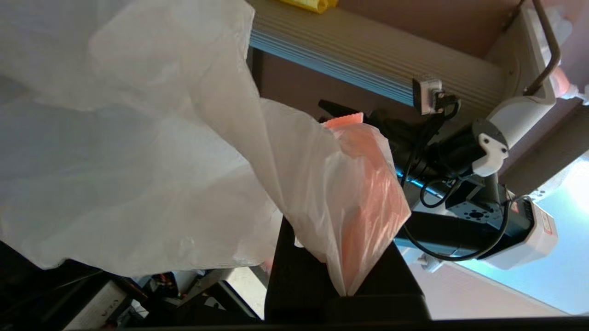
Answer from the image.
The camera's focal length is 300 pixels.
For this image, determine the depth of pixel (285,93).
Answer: ~117.5 centimetres.
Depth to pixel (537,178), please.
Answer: ~95.3 centimetres.
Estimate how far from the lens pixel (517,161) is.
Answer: ~103.1 centimetres.
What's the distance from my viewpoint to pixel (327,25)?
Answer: ~70.7 centimetres.
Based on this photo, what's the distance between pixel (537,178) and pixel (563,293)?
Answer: ~80.2 centimetres.
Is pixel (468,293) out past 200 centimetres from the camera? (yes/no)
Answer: No.
